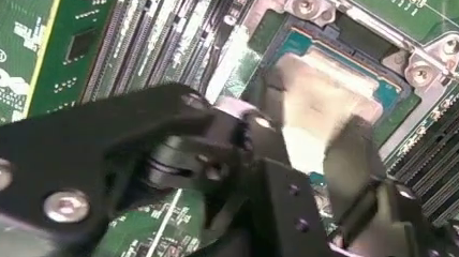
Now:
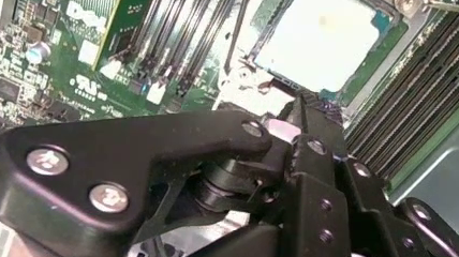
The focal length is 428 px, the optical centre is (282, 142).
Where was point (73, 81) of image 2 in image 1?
hidden
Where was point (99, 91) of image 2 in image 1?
hidden
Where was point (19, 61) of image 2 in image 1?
out of view
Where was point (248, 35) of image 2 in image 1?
hidden
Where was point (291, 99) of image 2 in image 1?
hidden
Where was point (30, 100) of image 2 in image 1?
out of view
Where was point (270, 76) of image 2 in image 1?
hidden
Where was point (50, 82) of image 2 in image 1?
out of view
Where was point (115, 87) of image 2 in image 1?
hidden
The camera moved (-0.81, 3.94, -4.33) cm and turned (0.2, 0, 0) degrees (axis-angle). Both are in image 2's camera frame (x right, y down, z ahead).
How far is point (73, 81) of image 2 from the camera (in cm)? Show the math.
Same point in image 1: hidden, so can't triangulate
Depth by eye ≈ 22.7 cm
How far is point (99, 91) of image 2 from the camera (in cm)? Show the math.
Same point in image 1: hidden, so can't triangulate
Depth by eye ≈ 23.0 cm
